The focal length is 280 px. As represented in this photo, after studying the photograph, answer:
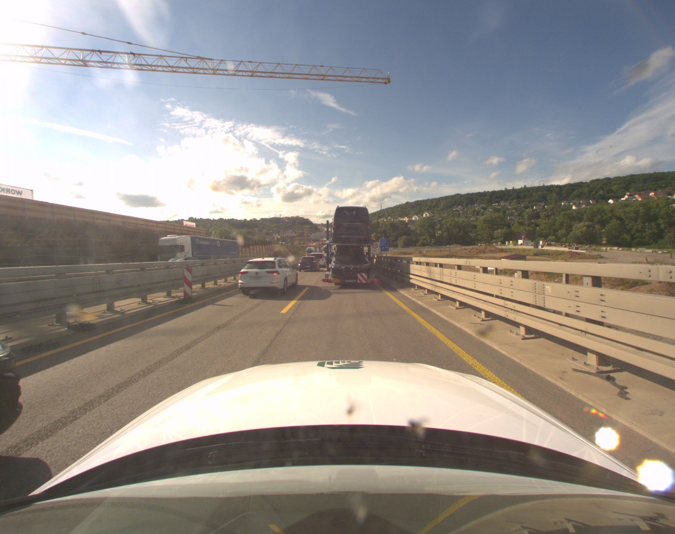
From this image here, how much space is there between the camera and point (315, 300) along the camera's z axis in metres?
9.66

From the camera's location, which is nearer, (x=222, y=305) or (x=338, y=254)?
(x=222, y=305)

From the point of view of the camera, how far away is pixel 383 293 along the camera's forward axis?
36.8ft

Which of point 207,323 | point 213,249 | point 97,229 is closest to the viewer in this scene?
point 207,323

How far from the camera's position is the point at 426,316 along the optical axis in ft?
23.2

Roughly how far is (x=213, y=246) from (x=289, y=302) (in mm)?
31545

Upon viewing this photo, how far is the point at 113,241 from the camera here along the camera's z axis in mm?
30550

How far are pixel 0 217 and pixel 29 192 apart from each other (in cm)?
289

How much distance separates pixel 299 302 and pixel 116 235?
3418cm

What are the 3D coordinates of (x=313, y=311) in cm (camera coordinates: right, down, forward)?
(-66, 118, 774)

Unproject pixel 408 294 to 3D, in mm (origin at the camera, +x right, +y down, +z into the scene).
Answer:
(2564, 985, 10250)

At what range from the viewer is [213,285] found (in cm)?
1416

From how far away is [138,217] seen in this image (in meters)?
31.2

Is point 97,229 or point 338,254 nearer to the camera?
point 338,254

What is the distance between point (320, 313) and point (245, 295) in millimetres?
4368

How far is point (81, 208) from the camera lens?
24310 millimetres

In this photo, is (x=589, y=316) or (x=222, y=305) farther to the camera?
(x=222, y=305)

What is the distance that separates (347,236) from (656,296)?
1085 centimetres

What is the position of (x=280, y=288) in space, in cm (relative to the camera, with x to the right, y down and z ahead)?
(-215, 78, 1072)

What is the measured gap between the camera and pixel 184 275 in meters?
9.78

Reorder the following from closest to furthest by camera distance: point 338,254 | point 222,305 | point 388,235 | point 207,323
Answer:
1. point 207,323
2. point 222,305
3. point 338,254
4. point 388,235

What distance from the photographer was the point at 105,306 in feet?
28.0

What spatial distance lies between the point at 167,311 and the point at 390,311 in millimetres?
6320
